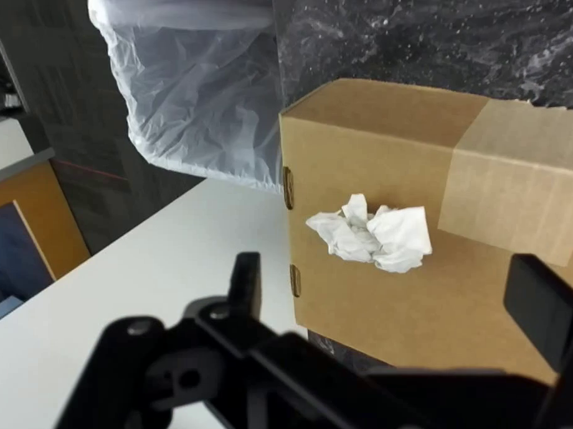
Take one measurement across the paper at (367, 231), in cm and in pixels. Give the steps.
Physical size ≈ 7.6 cm
Opposite edges: (308, 219), (430, 244)
Apparent size = √((430 − 308)² + (244 − 219)²) = 125 px
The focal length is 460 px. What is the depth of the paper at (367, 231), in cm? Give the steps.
Depth = focal length × physical size / apparent size = 460 × 7.6 / 125 = 28.0 cm
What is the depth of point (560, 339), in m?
0.130
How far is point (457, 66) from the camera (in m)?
0.314
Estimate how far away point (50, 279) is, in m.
3.052
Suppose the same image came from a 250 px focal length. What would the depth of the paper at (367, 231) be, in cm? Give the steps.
Depth = focal length × physical size / apparent size = 250 × 7.6 / 125 = 15.2 cm
